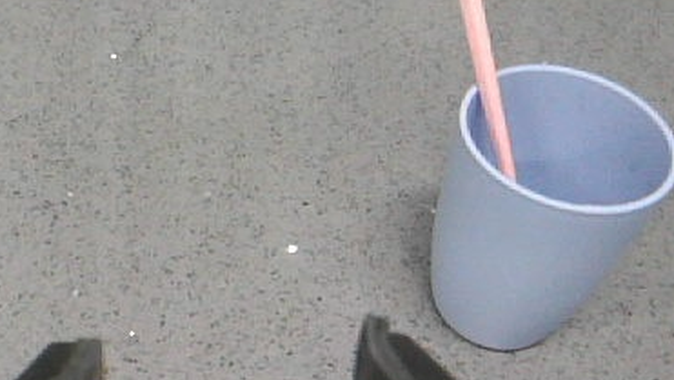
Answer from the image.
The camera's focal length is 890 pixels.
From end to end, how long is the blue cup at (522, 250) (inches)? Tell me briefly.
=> I'd put the blue cup at (522, 250) at 4.6 inches.
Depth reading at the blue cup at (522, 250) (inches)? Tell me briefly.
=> Approximately 12.6 inches.
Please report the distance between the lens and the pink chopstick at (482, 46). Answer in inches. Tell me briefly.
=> About 12.8 inches from the camera.
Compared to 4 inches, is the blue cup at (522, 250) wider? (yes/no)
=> no
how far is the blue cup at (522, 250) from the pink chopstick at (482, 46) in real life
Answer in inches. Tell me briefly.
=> Around 3.0 inches, point to point.
